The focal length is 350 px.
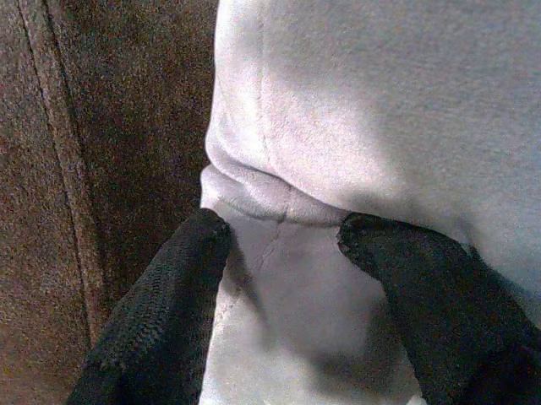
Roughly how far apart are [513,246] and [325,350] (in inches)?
2.34

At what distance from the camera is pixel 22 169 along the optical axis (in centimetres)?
11.0

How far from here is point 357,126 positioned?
68 mm

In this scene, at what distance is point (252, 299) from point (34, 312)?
80 millimetres

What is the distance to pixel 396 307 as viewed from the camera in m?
0.07

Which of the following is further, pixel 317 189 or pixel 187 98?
pixel 187 98

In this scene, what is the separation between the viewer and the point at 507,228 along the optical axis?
0.208 ft

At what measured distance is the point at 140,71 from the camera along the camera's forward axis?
140 millimetres

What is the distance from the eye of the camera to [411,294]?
69mm

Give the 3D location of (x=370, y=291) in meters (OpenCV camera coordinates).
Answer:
(0.027, 0.024, 0.097)

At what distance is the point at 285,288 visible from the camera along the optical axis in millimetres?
105

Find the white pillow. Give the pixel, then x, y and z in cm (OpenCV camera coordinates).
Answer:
(371, 109), at (1.8, -1.8, 6.4)

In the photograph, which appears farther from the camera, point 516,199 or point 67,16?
point 67,16

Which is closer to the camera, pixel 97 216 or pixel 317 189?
pixel 317 189

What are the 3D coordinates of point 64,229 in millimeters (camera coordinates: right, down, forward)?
(-75, 8, 120)

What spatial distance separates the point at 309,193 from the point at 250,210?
0.82 inches

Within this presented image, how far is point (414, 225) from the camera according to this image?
0.273ft
